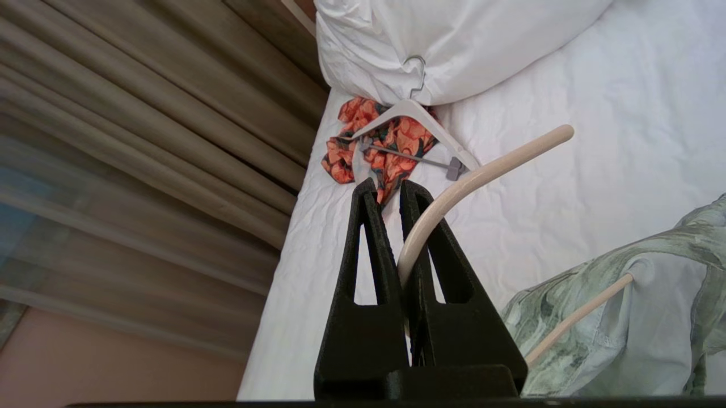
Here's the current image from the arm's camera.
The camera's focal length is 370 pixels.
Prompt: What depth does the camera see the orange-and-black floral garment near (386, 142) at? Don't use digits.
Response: ninety-seven centimetres

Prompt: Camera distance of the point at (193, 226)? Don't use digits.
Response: one hundred fifty-seven centimetres

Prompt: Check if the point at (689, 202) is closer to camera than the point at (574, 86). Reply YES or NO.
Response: YES

